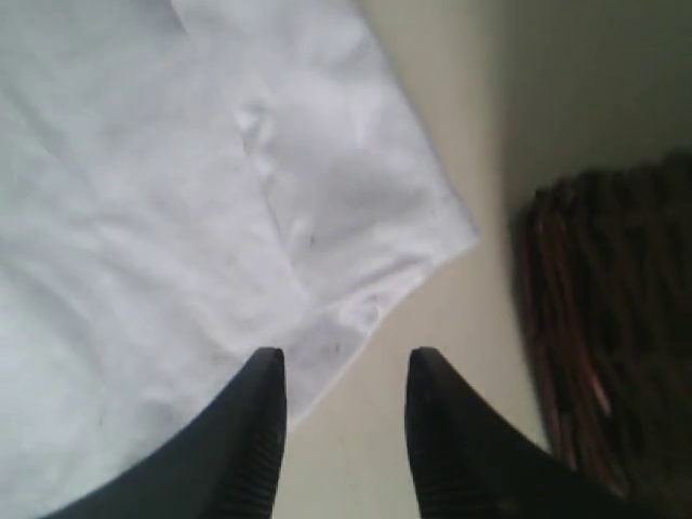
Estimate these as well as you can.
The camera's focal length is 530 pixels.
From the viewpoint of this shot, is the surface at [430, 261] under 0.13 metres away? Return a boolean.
False
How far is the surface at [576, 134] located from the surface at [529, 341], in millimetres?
Around 102 millimetres.
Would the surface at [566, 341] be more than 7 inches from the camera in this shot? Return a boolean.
True
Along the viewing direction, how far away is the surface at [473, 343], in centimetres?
Around 22.5 centimetres.
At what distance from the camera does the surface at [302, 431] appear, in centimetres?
Around 19.1 centimetres.
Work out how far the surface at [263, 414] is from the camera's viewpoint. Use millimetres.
Around 91 millimetres.
